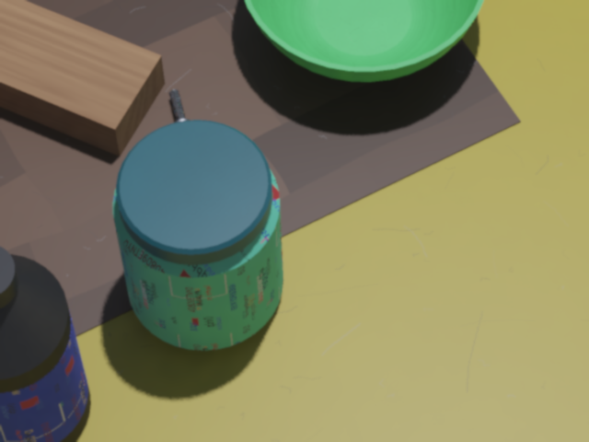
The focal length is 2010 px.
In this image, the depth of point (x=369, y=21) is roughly 1180 millimetres.
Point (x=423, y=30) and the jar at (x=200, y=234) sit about 250 millimetres from each other.
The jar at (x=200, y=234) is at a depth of 991 millimetres.
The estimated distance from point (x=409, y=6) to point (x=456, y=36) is 76 millimetres.
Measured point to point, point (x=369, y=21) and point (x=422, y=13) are 32 millimetres apart.
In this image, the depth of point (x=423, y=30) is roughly 1174 millimetres.
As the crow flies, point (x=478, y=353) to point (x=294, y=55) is 194 millimetres.
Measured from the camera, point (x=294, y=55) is 1116 millimetres away.
